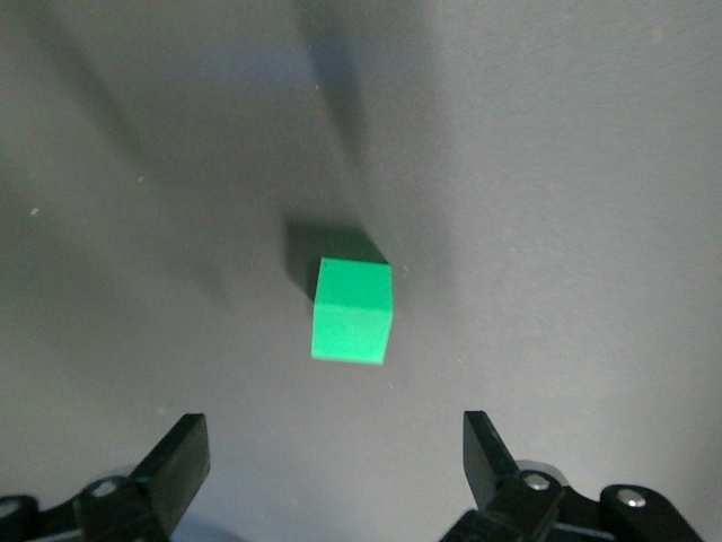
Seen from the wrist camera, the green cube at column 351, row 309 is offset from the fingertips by 0.5 cm to the right.
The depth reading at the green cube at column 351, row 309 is 19.0 cm.
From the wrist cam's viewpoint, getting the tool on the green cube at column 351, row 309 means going up.
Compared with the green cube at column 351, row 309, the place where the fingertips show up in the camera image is lower.
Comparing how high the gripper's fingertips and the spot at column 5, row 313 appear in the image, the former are lower.
